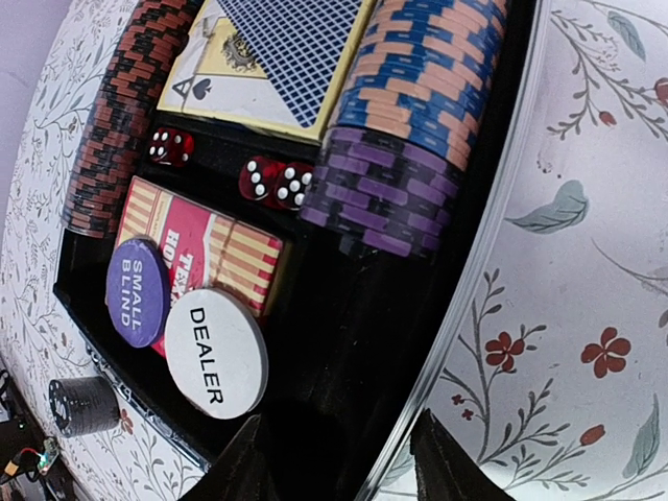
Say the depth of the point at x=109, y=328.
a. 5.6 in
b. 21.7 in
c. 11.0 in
a
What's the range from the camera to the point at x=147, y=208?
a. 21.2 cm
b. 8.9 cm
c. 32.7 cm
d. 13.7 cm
d
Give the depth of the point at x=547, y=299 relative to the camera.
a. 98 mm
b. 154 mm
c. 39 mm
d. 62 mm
a
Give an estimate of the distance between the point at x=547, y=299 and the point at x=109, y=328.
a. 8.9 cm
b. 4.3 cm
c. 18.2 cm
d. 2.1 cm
c
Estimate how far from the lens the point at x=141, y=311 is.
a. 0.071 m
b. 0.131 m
b
